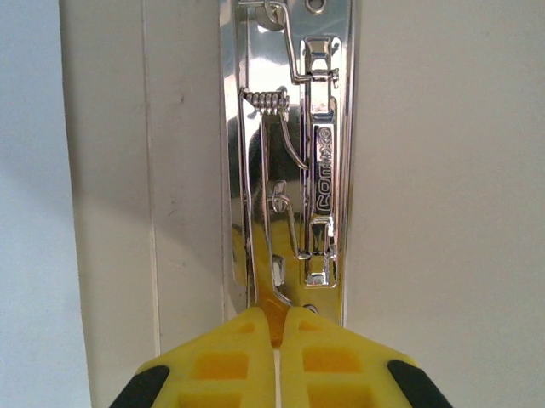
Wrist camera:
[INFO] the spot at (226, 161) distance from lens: 9.2 cm
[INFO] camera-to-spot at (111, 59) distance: 8.7 cm
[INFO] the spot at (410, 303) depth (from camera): 10.1 cm
